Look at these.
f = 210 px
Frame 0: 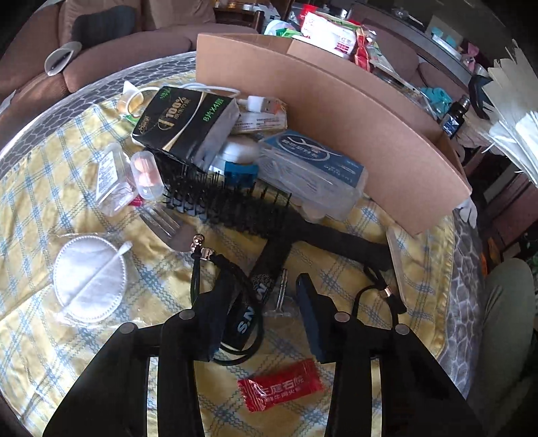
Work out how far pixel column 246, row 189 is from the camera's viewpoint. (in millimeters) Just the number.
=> 157
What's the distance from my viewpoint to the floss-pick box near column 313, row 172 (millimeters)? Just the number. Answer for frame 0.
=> 140
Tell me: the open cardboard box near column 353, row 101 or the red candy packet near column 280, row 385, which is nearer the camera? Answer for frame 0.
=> red candy packet
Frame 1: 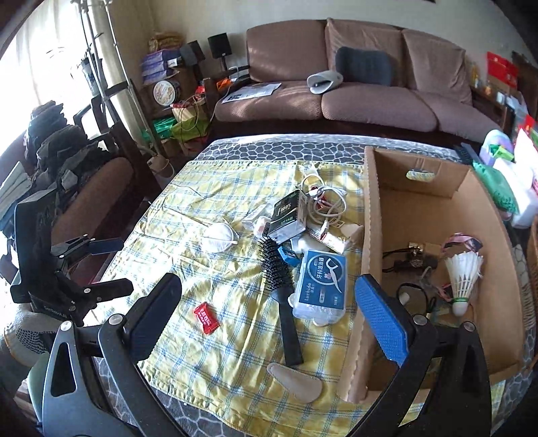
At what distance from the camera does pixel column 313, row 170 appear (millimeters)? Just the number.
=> 405
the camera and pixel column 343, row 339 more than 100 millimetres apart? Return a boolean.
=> True
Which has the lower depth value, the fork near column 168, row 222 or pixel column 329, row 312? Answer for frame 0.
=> pixel column 329, row 312
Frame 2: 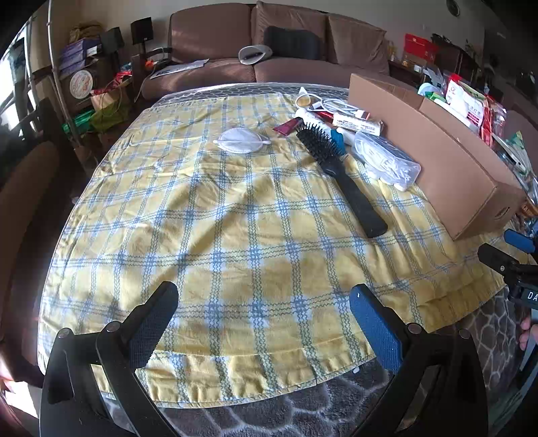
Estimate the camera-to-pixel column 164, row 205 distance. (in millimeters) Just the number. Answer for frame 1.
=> 455
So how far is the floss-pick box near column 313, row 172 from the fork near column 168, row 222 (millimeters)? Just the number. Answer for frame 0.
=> 108
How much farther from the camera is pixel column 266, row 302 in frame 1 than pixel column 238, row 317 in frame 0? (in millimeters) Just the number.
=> 156
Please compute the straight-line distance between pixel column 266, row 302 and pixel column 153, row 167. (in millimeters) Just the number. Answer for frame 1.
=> 1165
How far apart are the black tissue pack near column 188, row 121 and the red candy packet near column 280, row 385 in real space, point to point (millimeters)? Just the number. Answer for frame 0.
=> 173
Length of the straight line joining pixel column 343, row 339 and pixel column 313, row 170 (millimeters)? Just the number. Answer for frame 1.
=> 313
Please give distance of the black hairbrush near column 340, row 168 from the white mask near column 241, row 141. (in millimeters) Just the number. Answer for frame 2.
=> 128
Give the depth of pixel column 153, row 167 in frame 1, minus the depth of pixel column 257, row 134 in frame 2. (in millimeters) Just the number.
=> 841
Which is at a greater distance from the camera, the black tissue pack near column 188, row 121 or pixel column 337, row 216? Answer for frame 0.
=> pixel column 337, row 216
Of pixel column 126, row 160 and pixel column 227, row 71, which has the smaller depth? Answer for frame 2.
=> pixel column 126, row 160
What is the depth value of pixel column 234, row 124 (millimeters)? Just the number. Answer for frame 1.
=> 1111
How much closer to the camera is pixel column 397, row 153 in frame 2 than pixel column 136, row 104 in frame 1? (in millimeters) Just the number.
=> 783
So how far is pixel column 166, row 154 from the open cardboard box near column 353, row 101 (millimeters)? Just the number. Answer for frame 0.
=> 158
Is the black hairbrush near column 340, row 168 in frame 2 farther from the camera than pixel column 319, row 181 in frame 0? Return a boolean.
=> True
